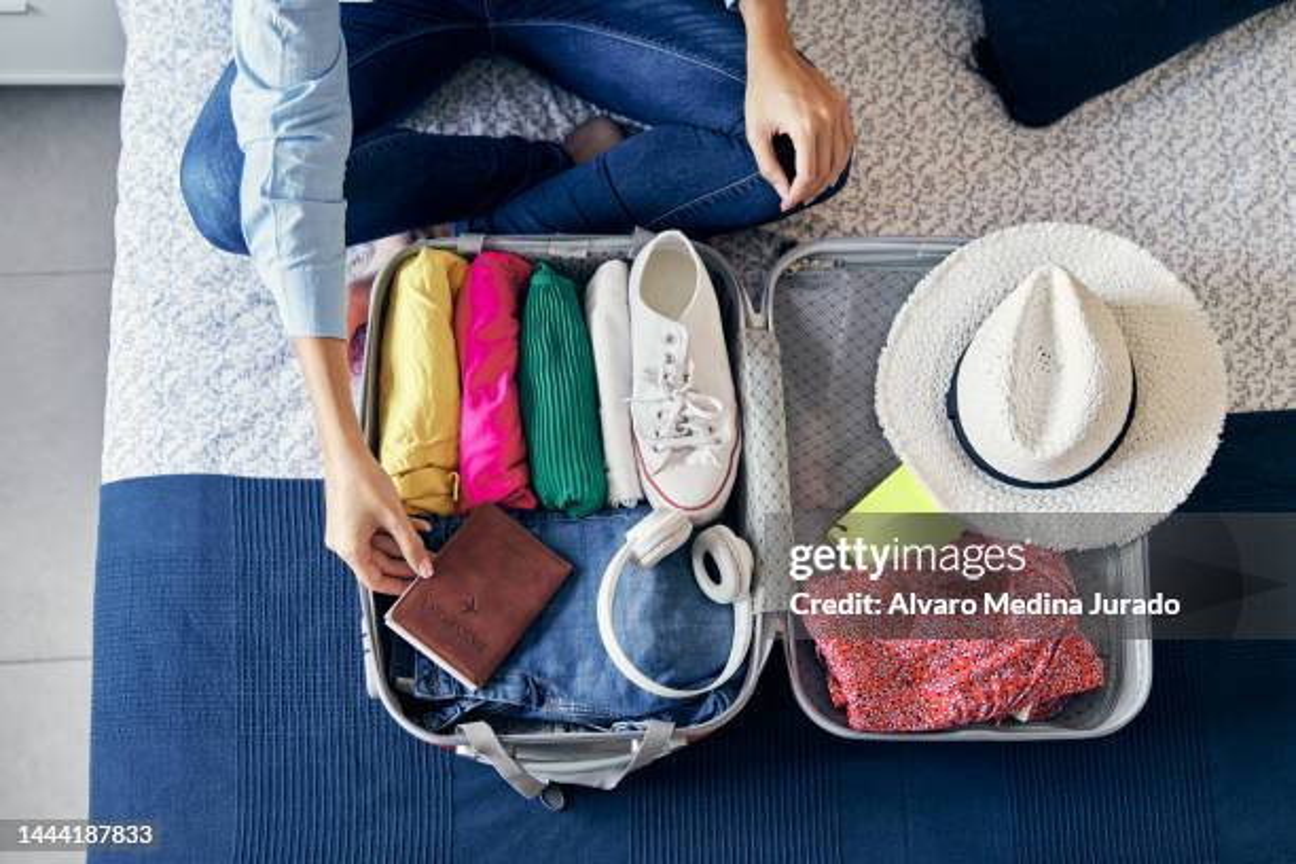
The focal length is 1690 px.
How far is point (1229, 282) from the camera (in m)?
1.843
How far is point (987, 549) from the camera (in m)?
1.614
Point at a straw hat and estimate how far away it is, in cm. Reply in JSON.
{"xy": [1055, 388], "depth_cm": 149.3}
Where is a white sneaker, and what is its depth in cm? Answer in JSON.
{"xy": [680, 382], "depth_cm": 160.8}
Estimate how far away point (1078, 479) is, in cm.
154.9
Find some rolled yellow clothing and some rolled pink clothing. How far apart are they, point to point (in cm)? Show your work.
Rolled yellow clothing: at (422, 382), depth ≈ 159.6 cm
Rolled pink clothing: at (492, 384), depth ≈ 161.7 cm
Offset across the image ≈ 6.4 cm
Depth offset = 161.7 - 159.6 = 2.1 cm
Straight-line distance = sqrt(offset across the image^2 + depth offset^2) = sqrt(6.4^2 + 2.1^2) = 6.7 cm
